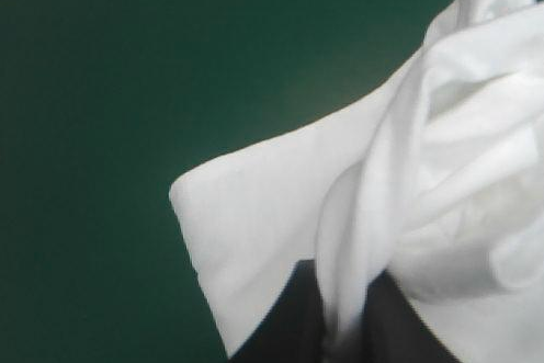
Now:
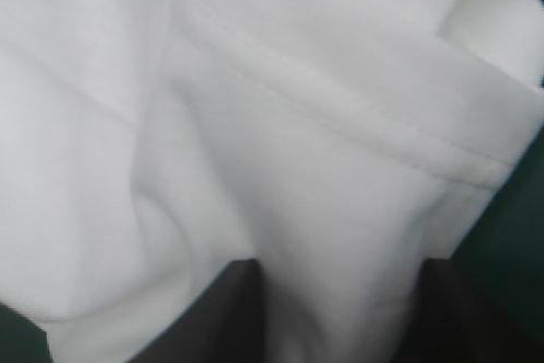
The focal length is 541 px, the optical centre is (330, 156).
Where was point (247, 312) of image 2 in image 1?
on the gripper
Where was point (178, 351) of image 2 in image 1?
on the gripper
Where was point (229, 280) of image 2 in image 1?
on the gripper
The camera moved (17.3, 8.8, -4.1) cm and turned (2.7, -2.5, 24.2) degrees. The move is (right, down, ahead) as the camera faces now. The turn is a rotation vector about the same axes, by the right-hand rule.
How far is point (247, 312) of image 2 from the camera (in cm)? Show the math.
Same point in image 1: it moves with the camera, so can't triangulate
Depth by eye ≈ 10.3 cm
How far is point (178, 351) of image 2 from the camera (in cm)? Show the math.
Same point in image 1: it moves with the camera, so can't triangulate
Depth by eye ≈ 8.2 cm
